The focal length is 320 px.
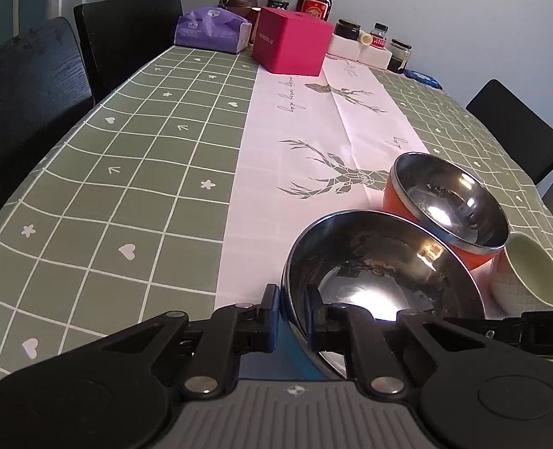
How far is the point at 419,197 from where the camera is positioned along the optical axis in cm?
28.7

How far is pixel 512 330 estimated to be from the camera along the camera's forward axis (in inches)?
4.59

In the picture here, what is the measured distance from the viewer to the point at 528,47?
764mm

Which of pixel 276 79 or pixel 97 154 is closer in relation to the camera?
pixel 97 154

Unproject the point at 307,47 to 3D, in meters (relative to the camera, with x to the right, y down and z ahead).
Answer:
(0.057, -0.349, 0.555)

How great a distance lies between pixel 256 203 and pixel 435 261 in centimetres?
16.8

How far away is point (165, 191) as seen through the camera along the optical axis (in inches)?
11.19

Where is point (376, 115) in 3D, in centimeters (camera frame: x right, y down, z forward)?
(17.9, -19.6, 52.6)

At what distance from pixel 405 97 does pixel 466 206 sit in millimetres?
491

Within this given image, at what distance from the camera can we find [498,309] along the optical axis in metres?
0.258

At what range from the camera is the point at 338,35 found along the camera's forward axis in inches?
30.98

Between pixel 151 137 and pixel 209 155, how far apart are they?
0.254 ft

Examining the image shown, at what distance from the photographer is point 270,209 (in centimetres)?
29.7

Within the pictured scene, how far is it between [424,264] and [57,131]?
0.445 meters

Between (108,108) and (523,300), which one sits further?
(108,108)

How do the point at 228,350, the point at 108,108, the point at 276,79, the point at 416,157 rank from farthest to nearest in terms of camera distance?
the point at 276,79 → the point at 108,108 → the point at 416,157 → the point at 228,350

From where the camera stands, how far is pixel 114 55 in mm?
457

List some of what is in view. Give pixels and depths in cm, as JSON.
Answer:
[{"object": "pale deer-print runner", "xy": [294, 136], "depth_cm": 40.3}, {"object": "green checked tablecloth", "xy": [132, 170], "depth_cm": 29.4}, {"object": "pink box", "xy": [292, 45], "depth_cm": 54.1}]
